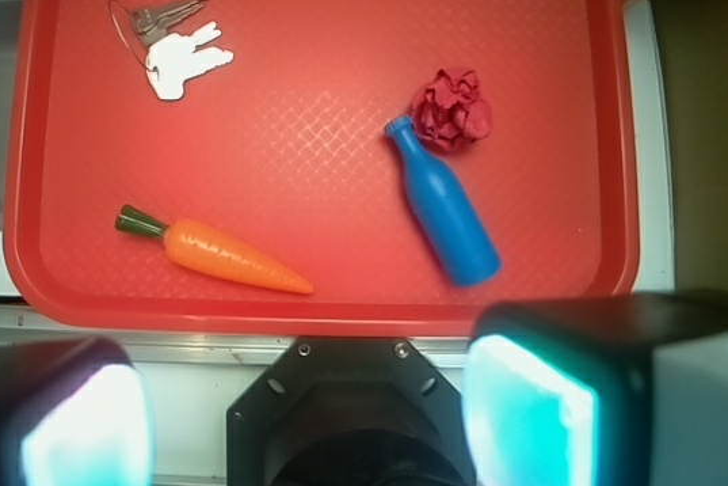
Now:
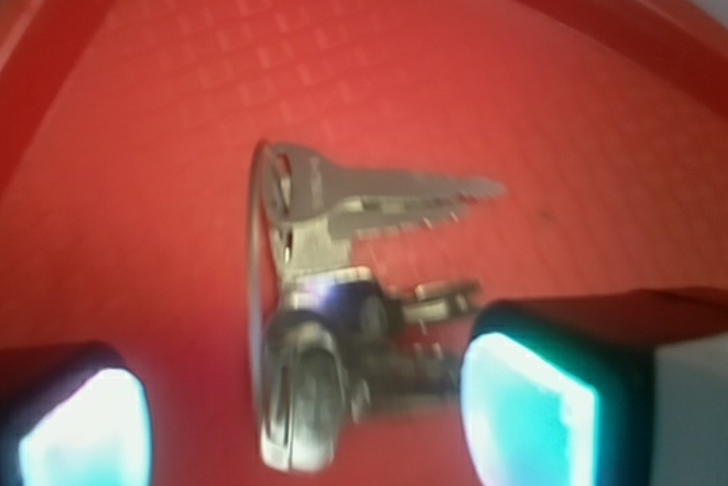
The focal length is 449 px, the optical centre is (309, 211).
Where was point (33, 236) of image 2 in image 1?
[67, 69]
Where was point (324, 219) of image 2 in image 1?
[155, 25]
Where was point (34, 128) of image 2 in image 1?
[54, 38]
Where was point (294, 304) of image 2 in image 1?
[155, 54]
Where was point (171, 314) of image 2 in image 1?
[118, 73]
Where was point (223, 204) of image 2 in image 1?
[122, 35]
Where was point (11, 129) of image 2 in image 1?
[47, 39]
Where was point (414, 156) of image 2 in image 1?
out of view
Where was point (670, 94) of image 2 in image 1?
out of view
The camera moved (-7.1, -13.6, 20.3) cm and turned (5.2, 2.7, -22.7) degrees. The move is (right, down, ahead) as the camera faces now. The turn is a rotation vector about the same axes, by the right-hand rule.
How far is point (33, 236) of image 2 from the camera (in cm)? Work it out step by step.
Same point in image 1: (67, 69)
Lens distortion: too large to triangulate
Estimated depth: about 10.1 cm
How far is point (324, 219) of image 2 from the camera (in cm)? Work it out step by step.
Same point in image 1: (155, 25)
Lens distortion: small
Without the rotation = (155, 25) rotated by (-5.2, -2.7, 22.7) degrees = (212, 21)
Parallax in y = 21 - 219 = -198 px
Pixels from centre = 21 - 211 = -190 px
Depth = (focal length * move down - pixels from centre * move ahead) / parallax = (449 * (-13.6) - (-190) * 20.3) / (-198) = (-6106.4 - (-3857)) / (-198) = -2249.4 / (-198) = 11.4 cm
